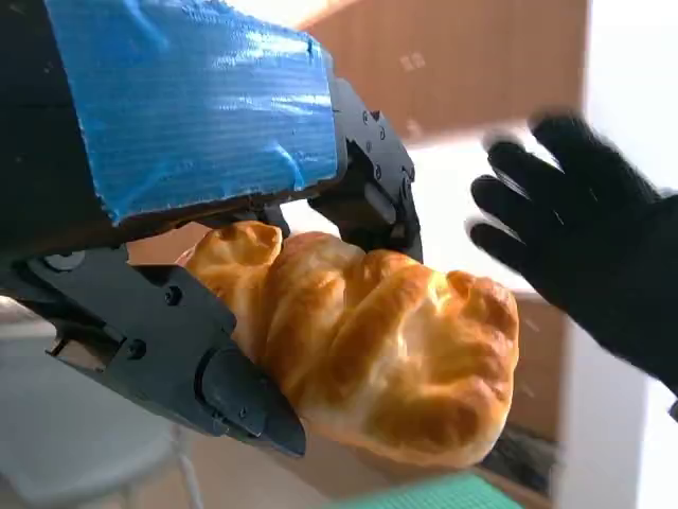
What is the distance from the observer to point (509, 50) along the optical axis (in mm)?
1583

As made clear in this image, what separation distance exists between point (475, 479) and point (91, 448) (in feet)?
3.45

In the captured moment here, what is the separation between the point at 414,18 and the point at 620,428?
180.6cm

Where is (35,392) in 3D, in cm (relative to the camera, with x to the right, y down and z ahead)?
(-75.6, 33.9, 102.8)

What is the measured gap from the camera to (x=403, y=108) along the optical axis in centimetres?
197.5

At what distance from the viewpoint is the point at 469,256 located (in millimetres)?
1828

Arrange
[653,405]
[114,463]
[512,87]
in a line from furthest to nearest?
[512,87]
[114,463]
[653,405]

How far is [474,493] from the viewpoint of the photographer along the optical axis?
18.45 inches

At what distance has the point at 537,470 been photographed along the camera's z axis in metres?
1.35

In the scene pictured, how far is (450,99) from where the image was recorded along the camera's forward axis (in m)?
1.79

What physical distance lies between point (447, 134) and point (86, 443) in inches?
67.21

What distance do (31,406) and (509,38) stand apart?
1.94 metres

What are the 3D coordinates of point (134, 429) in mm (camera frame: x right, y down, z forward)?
(-599, 508, 1212)

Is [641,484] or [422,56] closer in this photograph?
[641,484]

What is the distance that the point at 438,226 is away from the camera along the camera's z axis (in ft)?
6.38

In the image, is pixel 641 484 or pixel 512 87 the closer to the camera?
pixel 641 484

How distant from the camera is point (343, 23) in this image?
7.316 ft
